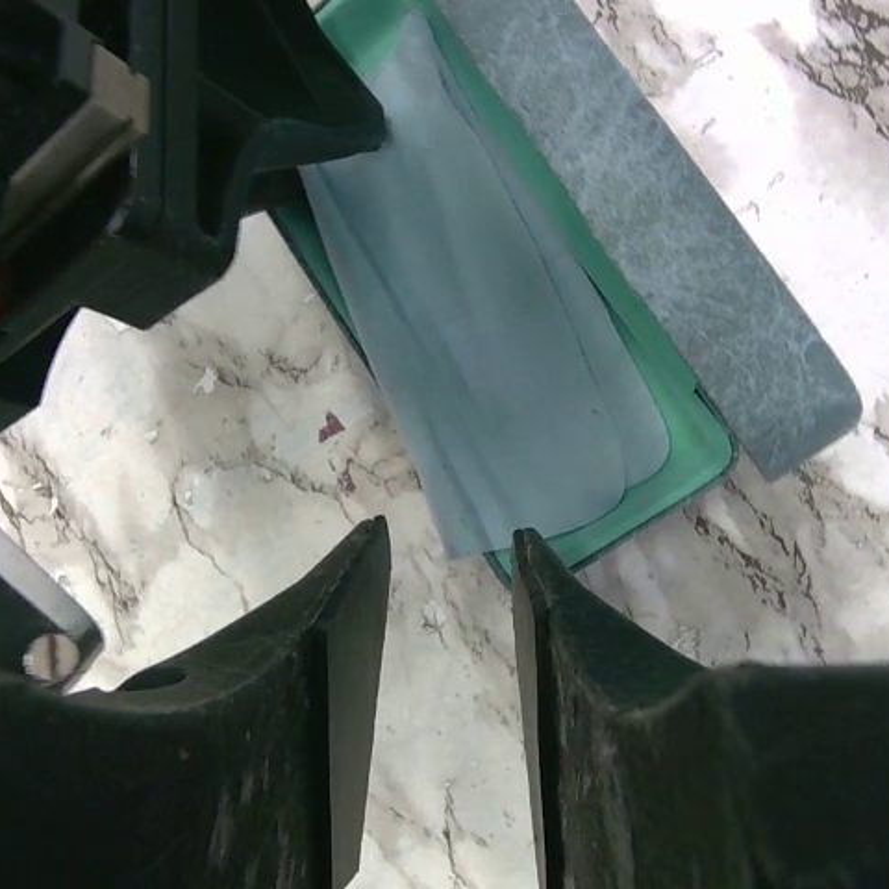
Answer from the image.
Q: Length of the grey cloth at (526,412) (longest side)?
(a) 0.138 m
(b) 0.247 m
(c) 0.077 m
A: (a) 0.138 m
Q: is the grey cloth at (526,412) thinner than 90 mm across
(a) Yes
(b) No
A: (a) Yes
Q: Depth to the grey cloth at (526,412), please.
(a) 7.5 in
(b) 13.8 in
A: (a) 7.5 in
